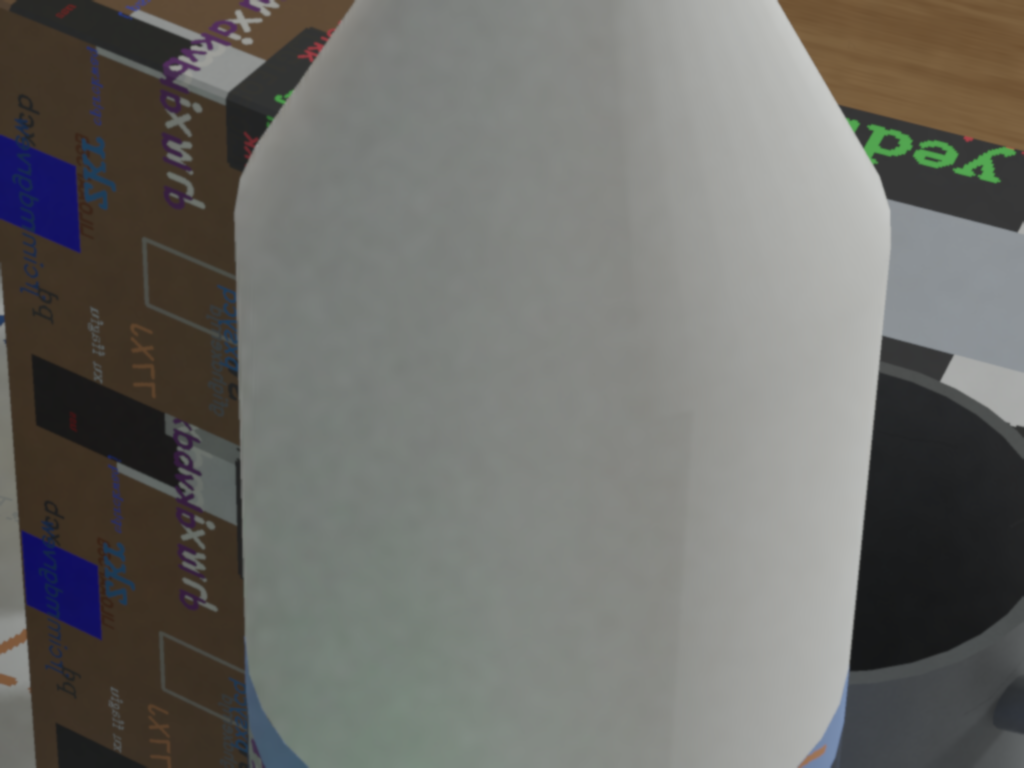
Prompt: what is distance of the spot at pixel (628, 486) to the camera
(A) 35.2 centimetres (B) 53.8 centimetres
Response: B

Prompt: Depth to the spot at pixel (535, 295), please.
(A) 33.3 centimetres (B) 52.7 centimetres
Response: B

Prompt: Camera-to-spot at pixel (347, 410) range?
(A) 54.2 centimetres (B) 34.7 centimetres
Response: A

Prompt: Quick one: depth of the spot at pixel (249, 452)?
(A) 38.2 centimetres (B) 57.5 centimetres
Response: B

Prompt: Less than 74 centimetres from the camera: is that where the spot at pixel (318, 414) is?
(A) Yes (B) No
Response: A

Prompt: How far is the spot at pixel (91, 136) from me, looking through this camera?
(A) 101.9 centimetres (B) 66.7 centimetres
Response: B

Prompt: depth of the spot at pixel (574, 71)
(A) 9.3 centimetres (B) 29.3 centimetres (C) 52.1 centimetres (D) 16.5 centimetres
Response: C

